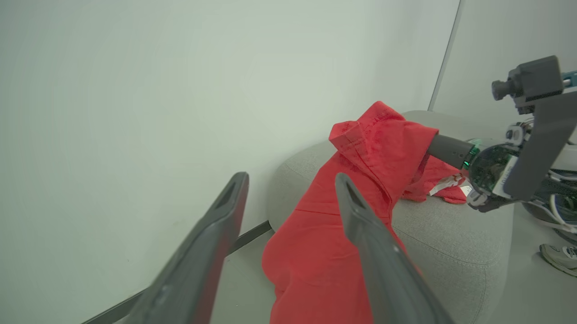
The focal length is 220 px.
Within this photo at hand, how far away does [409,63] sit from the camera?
105.6 centimetres

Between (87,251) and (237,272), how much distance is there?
391 millimetres

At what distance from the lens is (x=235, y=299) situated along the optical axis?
0.617m

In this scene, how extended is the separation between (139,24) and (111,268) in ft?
1.713

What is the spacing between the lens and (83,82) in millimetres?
335

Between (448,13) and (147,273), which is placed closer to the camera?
(147,273)

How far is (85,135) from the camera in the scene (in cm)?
36.6

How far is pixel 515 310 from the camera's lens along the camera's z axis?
0.602 metres

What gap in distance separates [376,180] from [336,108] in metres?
0.637

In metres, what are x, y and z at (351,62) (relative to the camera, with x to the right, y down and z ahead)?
(0.219, -0.385, 0.764)

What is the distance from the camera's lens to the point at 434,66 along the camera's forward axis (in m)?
1.279

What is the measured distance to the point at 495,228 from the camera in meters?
0.418

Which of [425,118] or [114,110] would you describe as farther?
[425,118]

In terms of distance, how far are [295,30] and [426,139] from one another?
0.491m

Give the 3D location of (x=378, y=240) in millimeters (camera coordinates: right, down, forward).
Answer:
(38, 29, 92)

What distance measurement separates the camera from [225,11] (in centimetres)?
43.6

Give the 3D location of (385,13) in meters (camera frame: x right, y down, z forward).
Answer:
(0.346, -0.572, 0.768)

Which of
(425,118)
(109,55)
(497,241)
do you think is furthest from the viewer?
(425,118)

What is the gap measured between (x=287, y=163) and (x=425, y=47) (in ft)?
3.453

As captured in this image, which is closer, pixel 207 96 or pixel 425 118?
pixel 207 96

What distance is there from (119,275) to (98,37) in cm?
51.5

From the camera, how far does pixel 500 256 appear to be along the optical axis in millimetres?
383

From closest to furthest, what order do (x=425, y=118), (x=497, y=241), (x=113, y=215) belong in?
(x=497, y=241)
(x=113, y=215)
(x=425, y=118)
